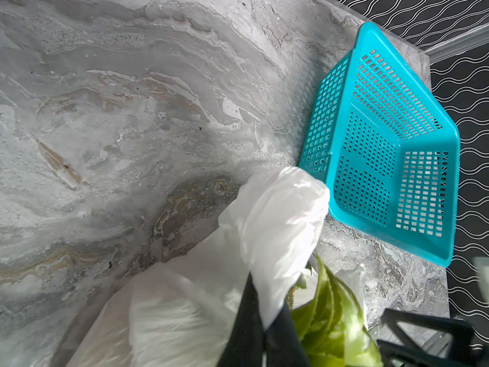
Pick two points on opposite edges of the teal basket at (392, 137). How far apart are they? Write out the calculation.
Actual span ≈ 37.0 cm
Edge pixels: (322, 80), (454, 243)
Span in the image = √((454 − 322)² + (243 − 80)²) = 210 px
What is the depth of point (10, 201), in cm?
18.4
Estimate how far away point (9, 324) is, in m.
0.180
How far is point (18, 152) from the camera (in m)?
0.188
